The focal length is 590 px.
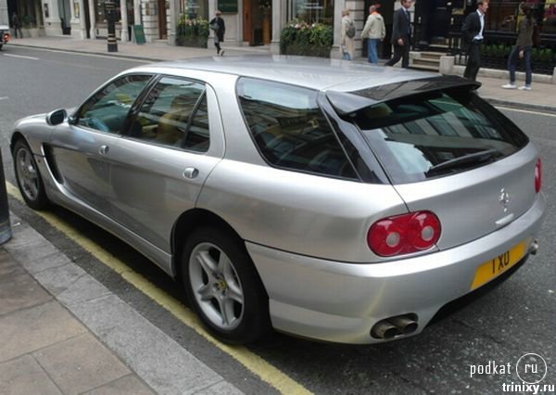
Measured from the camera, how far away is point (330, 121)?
2947mm

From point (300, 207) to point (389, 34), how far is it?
1914 centimetres

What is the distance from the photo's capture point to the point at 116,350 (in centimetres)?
321

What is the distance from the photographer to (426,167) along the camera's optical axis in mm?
2859

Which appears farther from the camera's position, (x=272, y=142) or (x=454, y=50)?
(x=454, y=50)

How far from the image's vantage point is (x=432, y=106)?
326 cm

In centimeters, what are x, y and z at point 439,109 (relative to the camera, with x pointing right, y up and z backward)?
(89, 48, -328)

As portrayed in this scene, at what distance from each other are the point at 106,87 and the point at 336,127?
239cm

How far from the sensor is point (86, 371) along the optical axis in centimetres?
299

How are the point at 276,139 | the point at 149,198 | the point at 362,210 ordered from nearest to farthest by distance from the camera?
the point at 362,210 → the point at 276,139 → the point at 149,198

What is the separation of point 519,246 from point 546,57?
45.9 feet

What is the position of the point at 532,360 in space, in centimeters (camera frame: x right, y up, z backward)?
(137, -88, -320)

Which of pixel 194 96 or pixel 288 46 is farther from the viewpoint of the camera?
pixel 288 46

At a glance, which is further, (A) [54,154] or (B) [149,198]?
(A) [54,154]

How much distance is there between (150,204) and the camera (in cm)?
371

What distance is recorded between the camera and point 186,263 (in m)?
3.50

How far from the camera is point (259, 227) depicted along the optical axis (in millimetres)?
2936

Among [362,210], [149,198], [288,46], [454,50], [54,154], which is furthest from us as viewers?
[288,46]

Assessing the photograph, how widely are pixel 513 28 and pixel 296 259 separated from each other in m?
15.8

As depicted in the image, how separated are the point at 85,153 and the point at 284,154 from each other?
202cm

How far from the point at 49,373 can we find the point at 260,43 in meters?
25.4

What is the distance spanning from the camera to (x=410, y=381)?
9.91 feet

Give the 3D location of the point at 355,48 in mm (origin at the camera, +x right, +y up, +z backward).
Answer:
(2715, 5218, -20812)
